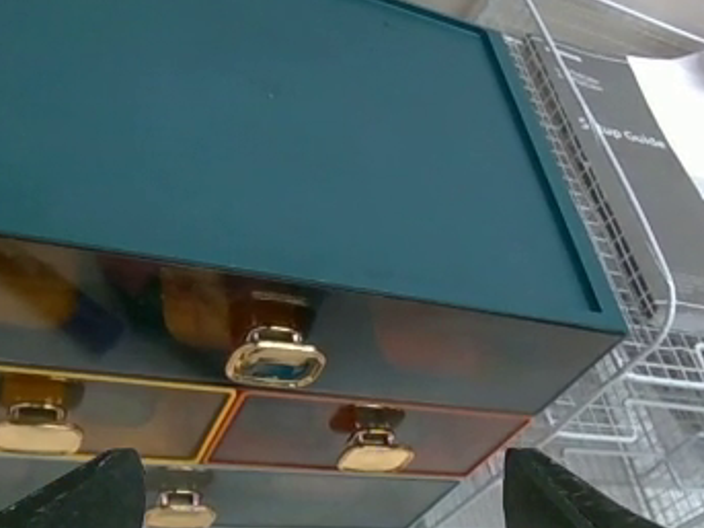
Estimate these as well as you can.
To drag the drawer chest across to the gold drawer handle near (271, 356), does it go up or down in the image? down
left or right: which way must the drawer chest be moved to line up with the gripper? right
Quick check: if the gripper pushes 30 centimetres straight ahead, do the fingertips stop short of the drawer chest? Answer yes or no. No.
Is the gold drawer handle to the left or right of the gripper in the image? left
